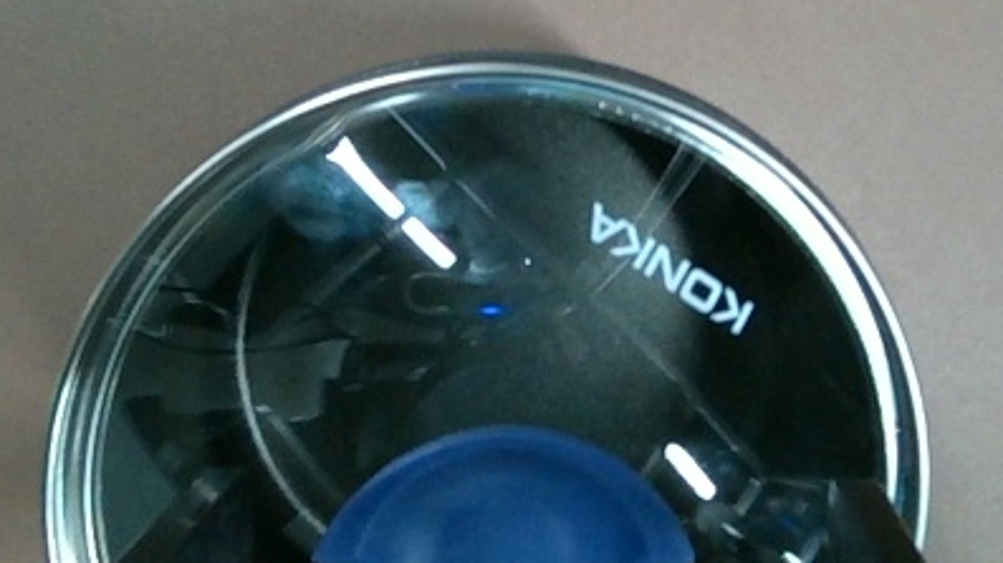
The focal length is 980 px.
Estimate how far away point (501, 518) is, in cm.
14.6
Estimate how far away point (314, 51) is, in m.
0.260
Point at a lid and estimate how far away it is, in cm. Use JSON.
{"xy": [458, 243], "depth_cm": 22.0}
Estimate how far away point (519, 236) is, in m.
0.222
